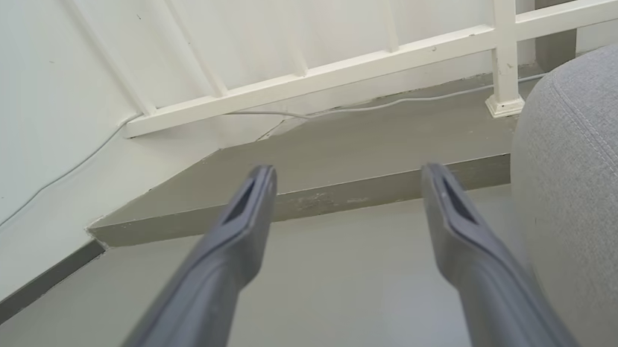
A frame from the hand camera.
Along the viewing direction, how far away is point (106,289)?
Options: 380 cm | 179 cm | 84 cm | 806 cm
-> 84 cm
need distance point (442,71) to point (57,216)
Options: 97 cm | 48 cm | 24 cm
-> 97 cm
Checking: how far is point (57,216) from my camera right now?
Options: 87 cm | 51 cm
-> 87 cm
What's the range from the camera to point (341,246)?
Options: 131 cm | 69 cm
-> 69 cm
